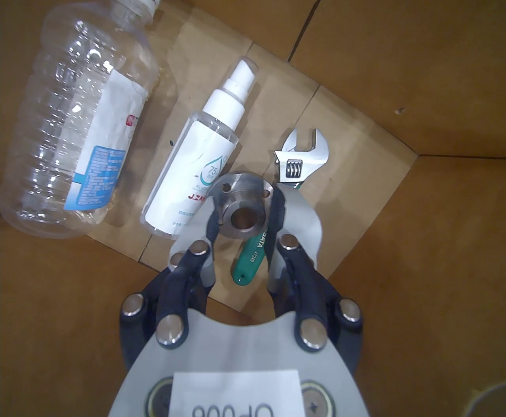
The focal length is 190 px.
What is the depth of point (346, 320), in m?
0.062
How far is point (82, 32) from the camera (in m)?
0.092
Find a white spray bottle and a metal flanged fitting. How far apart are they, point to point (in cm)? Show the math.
White spray bottle: pixel (204, 145), depth ≈ 12.6 cm
Metal flanged fitting: pixel (243, 196), depth ≈ 12.2 cm
Difference across the image ≈ 4.2 cm
Depth difference = 12.6 − 12.2 = 0.4 cm
Straight-line distance = √(difference across the image² + depth difference²) = √(4.2² + 0.4²) = 4.2 cm
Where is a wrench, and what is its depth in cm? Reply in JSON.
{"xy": [297, 165], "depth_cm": 15.4}
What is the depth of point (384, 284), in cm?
13.5
